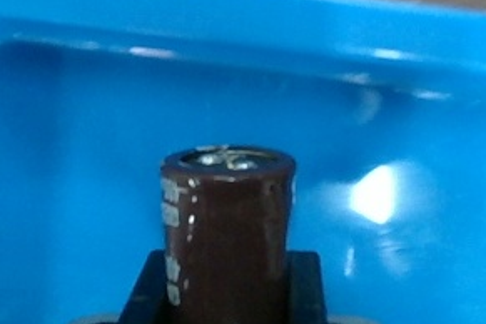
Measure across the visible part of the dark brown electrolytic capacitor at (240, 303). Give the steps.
Actual span ≈ 2.4 cm
Edges: (171, 303), (286, 303)
Span in the image = 286 - 171 = 115 px
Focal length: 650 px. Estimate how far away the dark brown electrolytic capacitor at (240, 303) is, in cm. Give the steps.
Depth = focal length * actual span / span in the image = 650 * 2.4 / 115 = 13.6 cm
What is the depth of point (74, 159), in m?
0.183
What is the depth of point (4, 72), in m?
0.178
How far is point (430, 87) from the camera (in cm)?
17.9
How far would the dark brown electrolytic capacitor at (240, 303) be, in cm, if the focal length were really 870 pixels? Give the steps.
Depth = focal length * actual span / span in the image = 870 * 2.4 / 115 = 18.2 cm
